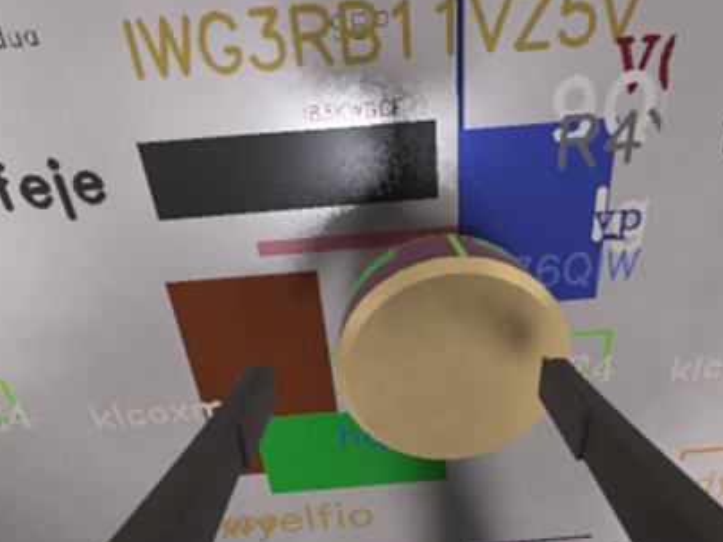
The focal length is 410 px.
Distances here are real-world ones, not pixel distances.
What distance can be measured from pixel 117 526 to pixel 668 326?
28.8 cm

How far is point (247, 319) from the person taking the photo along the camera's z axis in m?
0.18

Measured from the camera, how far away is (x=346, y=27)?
13.8 cm

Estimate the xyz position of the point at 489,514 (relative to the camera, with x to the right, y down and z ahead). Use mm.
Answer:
(70, 132, 211)

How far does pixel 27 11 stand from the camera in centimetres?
14.1

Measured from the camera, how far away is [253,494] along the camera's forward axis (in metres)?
0.21

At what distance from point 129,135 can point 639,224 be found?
193 millimetres

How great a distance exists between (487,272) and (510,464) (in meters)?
0.12

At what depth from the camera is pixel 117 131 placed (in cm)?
15.2

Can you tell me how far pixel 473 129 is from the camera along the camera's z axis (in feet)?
0.48

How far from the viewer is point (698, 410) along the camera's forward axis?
18.5cm

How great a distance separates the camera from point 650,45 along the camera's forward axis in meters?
0.14

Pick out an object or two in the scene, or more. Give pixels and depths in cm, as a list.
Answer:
- can (448, 347): 13.8 cm

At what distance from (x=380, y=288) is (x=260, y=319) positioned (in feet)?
0.21

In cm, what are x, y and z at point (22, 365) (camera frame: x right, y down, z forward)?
(-14.5, 4.2, 18.6)
